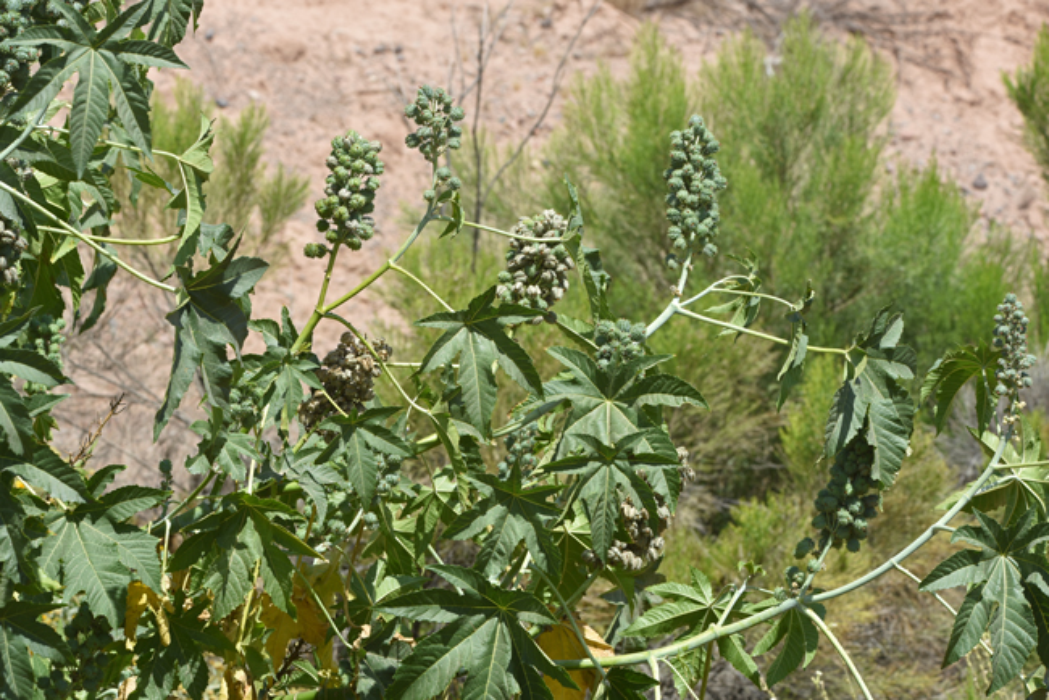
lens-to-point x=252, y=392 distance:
1.59 m
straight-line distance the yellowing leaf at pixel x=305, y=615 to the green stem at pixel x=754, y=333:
0.61 m
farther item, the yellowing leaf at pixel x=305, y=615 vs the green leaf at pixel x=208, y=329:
the yellowing leaf
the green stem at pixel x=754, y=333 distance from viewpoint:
1.54 m
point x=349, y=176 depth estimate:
1.52 m
